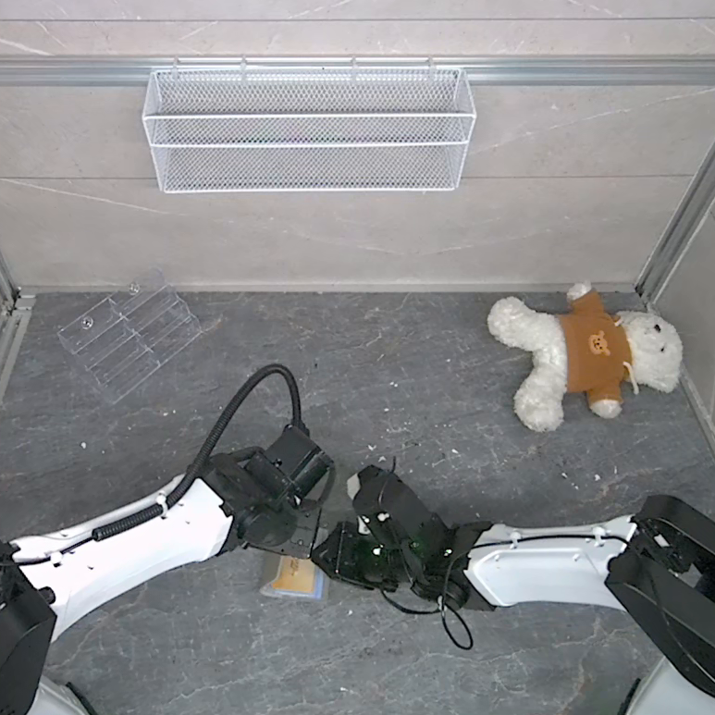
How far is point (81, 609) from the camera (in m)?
0.481
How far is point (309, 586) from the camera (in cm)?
87.3
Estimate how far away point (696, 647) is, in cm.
46.5
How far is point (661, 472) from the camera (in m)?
1.000
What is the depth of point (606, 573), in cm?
50.9
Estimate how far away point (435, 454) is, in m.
1.016
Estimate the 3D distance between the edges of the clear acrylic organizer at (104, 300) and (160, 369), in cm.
14.3
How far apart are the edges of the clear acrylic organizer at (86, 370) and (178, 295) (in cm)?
19.6
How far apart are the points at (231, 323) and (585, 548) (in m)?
0.763
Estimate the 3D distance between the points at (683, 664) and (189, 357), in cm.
83.1
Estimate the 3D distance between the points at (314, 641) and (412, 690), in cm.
13.0
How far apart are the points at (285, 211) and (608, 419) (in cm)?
61.7
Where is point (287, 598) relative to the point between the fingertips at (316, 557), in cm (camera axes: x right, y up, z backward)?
-3.9, -4.9, 1.7
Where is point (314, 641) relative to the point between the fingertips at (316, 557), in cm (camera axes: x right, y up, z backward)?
-0.4, -9.1, 4.8
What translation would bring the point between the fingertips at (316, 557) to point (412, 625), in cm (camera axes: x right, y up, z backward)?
12.0, -7.7, 3.5
